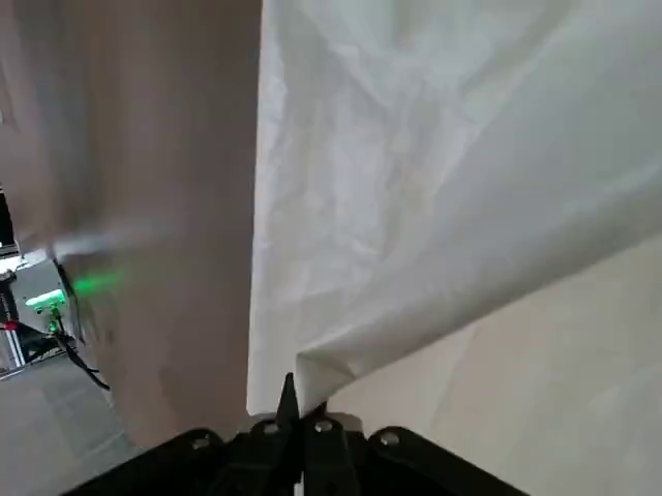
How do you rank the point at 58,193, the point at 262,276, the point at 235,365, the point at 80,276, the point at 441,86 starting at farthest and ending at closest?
1. the point at 80,276
2. the point at 58,193
3. the point at 235,365
4. the point at 262,276
5. the point at 441,86

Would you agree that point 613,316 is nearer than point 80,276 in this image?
Yes

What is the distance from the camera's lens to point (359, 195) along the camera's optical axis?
267 millimetres

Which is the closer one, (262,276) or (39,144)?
(262,276)

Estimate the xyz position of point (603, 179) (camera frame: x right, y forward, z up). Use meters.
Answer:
(0.120, 0.175, 0.031)

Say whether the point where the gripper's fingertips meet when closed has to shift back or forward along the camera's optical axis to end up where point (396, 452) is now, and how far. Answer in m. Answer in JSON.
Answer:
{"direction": "back", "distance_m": 0.059}

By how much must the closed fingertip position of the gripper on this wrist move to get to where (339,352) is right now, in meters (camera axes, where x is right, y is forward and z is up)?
(0.012, 0.028, 0.007)

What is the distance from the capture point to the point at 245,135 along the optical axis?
0.33 metres

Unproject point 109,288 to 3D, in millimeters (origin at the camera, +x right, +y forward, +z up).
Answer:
(-422, 753, -74)

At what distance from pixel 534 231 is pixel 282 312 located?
23.0 centimetres

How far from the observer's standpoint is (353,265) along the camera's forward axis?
0.949 ft

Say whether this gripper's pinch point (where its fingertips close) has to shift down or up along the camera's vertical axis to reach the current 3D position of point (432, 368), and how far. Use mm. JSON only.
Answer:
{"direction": "down", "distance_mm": 22}

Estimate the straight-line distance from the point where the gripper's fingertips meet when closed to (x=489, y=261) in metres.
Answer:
0.12

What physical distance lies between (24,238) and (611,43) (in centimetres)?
161.8

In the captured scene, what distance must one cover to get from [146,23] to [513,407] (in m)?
0.47

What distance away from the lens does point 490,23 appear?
0.18 metres

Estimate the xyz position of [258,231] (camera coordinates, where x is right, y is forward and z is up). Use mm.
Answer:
(-65, 353, 16)

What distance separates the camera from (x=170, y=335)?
587 mm

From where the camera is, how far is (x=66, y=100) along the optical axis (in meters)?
0.64

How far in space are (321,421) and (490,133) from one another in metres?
0.16

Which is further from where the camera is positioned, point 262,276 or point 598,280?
point 262,276

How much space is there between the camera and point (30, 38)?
68.0 cm

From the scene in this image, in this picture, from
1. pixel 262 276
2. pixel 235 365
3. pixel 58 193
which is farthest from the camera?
pixel 58 193

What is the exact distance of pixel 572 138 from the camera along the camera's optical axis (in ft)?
0.58

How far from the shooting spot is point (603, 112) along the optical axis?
0.553ft

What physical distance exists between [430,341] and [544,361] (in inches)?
2.54

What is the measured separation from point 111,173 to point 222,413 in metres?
0.38
